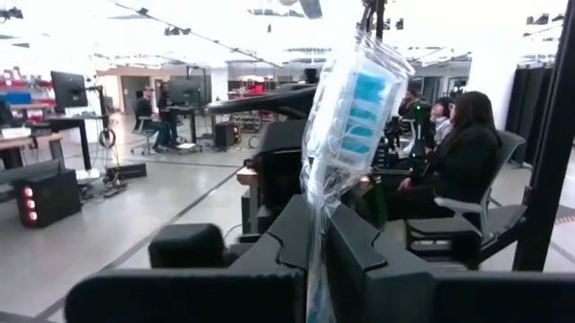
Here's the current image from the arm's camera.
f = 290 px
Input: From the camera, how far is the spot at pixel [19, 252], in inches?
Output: 99 inches
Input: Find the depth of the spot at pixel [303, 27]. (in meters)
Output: 5.04 meters
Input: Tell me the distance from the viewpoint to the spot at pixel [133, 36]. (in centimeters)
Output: 475 centimeters
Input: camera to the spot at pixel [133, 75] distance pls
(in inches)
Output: 200 inches
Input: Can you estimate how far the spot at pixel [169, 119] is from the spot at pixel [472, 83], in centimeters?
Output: 524 centimeters
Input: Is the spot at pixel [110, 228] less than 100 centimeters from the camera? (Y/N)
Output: N
